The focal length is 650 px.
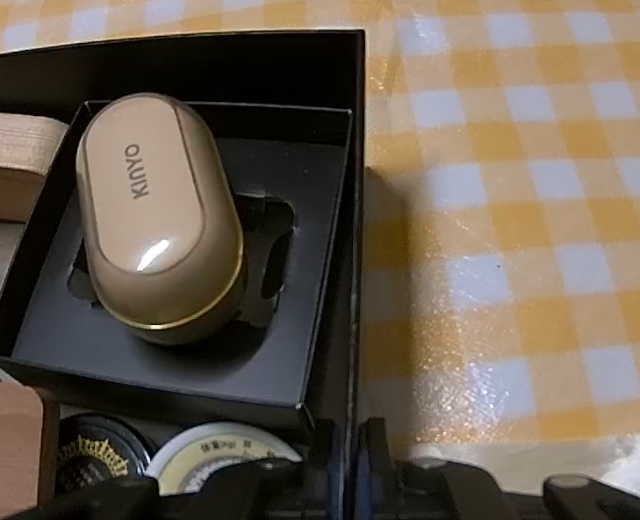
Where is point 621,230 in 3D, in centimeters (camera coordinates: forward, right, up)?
(22.2, 11.0, 1.1)

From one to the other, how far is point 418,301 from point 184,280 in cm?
8.8

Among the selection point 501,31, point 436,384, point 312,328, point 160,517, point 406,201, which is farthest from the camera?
point 501,31

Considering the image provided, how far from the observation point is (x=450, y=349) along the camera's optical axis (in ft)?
0.677

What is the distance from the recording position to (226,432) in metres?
0.173

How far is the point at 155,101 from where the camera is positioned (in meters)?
0.179

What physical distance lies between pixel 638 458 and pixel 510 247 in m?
0.086

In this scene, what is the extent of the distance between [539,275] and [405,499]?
14.0cm

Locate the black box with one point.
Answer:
[348,275]

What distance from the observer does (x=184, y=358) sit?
0.595 ft

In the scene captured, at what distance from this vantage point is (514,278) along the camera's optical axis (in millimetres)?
216

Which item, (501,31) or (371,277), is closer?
(371,277)

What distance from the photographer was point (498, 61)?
10.22 inches

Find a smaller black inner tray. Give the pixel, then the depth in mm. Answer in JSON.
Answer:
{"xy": [200, 383], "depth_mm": 178}

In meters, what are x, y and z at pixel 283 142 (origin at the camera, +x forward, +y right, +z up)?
(0.210, -0.012, 0.038)

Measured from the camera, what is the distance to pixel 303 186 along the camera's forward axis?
7.95 inches

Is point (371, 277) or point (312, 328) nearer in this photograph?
point (312, 328)

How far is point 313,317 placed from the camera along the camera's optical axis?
183mm
